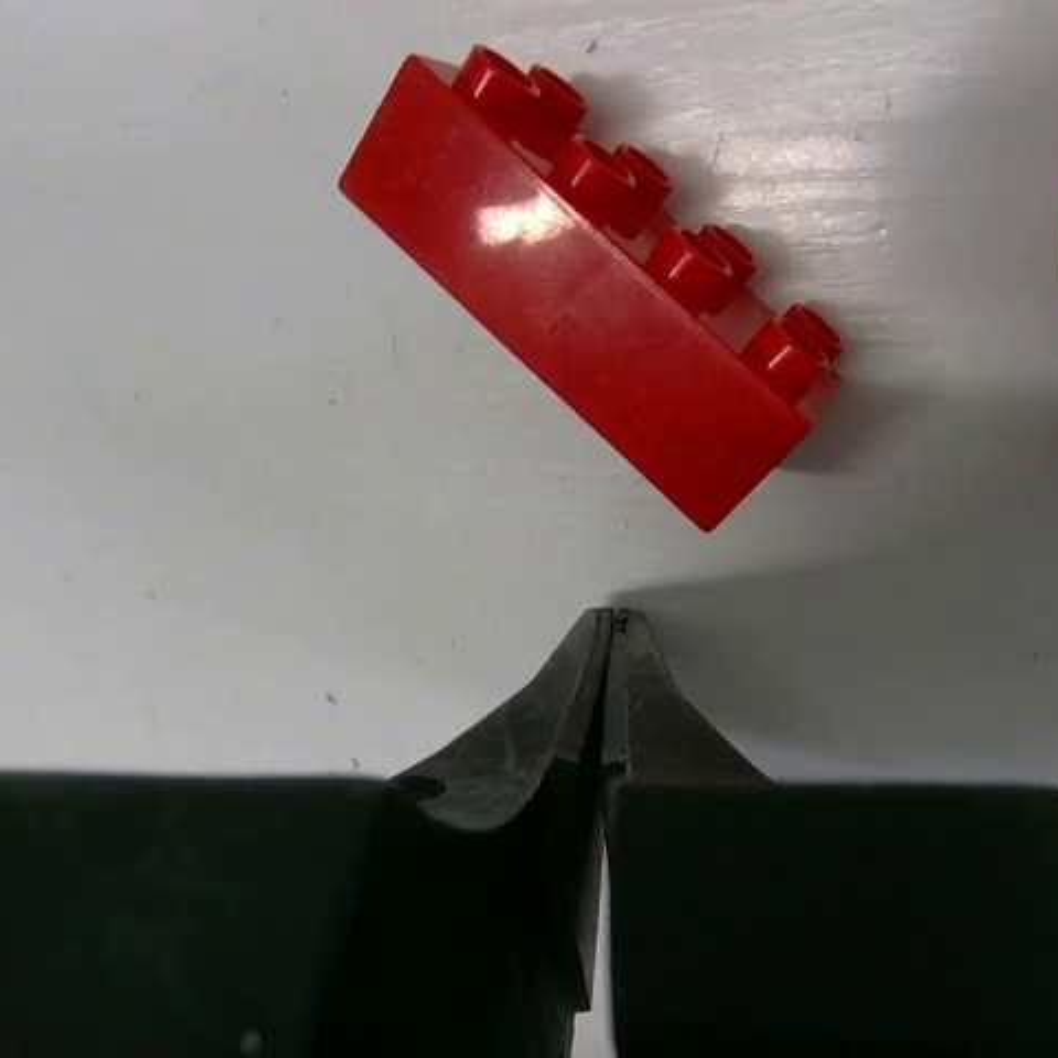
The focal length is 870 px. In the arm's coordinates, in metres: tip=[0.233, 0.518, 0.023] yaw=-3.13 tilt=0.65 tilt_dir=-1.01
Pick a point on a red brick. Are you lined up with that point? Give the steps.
Red brick: at (585, 309)
Spot straight below the gripper: (618, 628)
Gap right in the image ≈ 0.010 m, ignoring height (the point only appears left of the landing spot because of the viewpoint)
Gap up in the image ≈ 0.057 m
Image right, in the arm's axes = (cos(yaw), sin(yaw)) = (cos(-3.13), sin(-3.13)) = (-1.000, -0.012)
Image up, in the arm's axes = (-sin(yaw), cos(yaw)) = (0.012, -1.000)
Move = gap right * image right + gap up * image up = 0.010 * (-1.000, -0.012) + 0.057 * (0.012, -1.000) = (-0.009, -0.057) m
Goal = tip + move = (0.233, 0.518) + (-0.009, -0.057) = (0.224, 0.461) m
Distance to move = sqrt((-0.009)^2 + (-0.057)^2) = 0.058 m
Lined up (within 0.02 m)? 0.058 >= 0.02, so no
